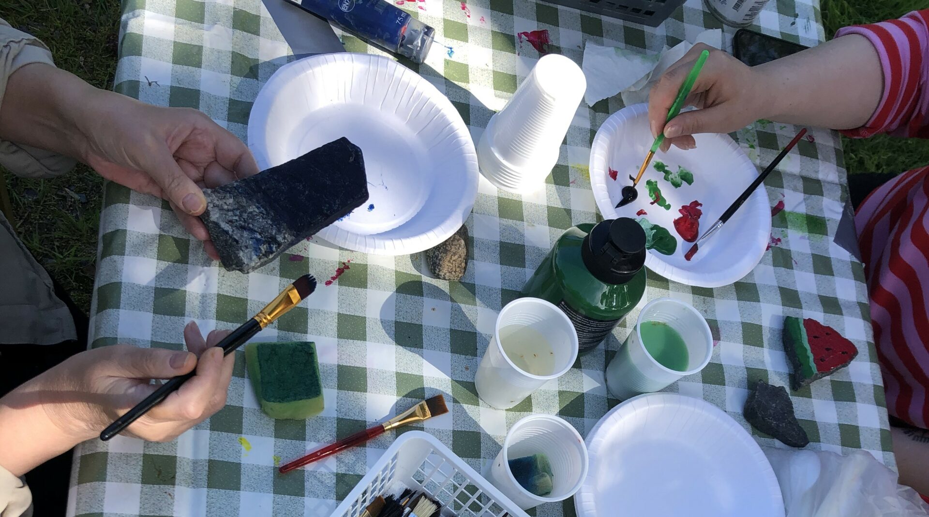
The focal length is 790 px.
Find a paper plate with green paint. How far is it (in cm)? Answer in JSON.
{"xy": [683, 199], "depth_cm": 73.9}
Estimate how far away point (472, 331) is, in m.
0.645
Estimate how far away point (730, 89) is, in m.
0.714
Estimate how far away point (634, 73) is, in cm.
75.0
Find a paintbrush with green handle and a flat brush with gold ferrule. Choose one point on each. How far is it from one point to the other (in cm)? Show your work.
Paintbrush with green handle: at (661, 137), depth ≈ 69.4 cm
Flat brush with gold ferrule: at (227, 347), depth ≈ 51.6 cm
Offset in the image plane ≈ 36.7 cm
Depth offset = 69.4 − 51.6 = 17.8 cm
Straight-line distance = √(offset in the image plane² + depth offset²) = √(36.7² + 17.8²) = 40.8 cm
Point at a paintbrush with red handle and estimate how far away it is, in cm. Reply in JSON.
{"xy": [378, 430], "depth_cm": 58.6}
